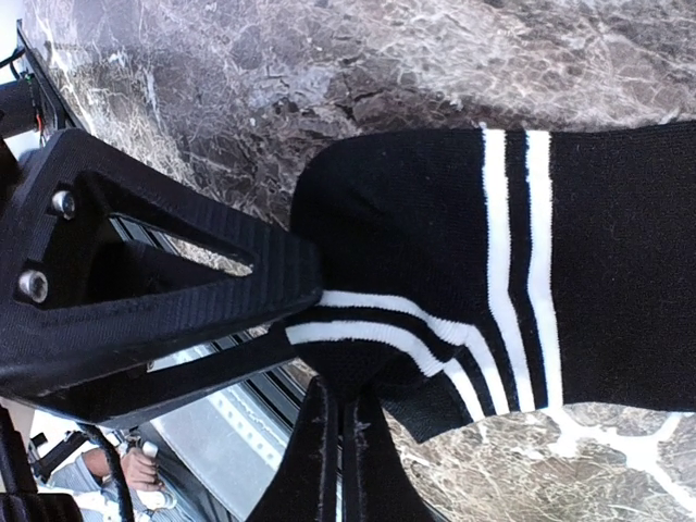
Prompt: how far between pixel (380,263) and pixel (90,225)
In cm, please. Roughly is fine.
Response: ~7 centimetres

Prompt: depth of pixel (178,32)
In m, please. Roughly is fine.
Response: ~0.13 metres

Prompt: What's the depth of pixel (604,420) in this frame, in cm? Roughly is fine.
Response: ~9 centimetres

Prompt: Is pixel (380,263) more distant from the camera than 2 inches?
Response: Yes

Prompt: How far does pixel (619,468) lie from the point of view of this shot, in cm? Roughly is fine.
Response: ~9 centimetres

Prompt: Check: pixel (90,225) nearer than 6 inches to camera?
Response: Yes

